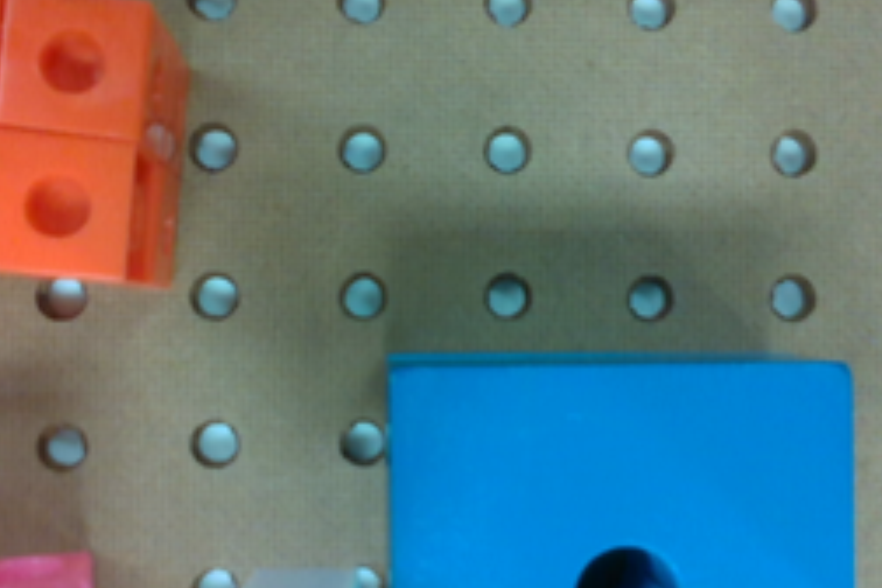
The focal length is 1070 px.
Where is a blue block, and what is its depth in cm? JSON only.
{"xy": [624, 530], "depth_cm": 15.8}
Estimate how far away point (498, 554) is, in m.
0.16
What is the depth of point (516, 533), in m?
0.16
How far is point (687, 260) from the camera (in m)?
0.19
